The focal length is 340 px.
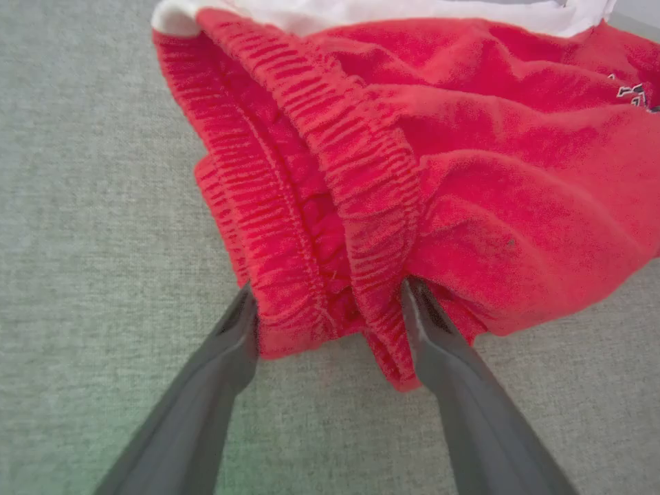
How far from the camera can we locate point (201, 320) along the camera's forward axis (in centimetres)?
10.3

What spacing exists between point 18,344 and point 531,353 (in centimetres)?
17.5

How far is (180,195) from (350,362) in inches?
3.20

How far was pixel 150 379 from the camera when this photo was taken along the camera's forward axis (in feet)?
0.31

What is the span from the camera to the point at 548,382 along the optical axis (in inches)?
5.08

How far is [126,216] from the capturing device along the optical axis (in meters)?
0.11

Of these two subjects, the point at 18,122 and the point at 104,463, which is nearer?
the point at 104,463

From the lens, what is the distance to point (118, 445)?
8.8 centimetres

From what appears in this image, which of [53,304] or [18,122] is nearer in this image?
[53,304]

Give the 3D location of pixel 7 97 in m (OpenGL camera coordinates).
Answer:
(-0.114, 0.053, -0.120)

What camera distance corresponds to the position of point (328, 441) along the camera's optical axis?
0.10 meters

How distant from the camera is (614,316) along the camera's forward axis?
0.501 feet

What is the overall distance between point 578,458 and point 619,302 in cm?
8.3

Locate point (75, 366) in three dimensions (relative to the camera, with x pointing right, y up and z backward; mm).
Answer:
(-70, -33, -92)

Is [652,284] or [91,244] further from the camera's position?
[652,284]

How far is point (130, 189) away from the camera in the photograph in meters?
0.11

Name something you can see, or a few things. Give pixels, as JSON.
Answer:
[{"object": "gathered waistband", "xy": [322, 227]}]
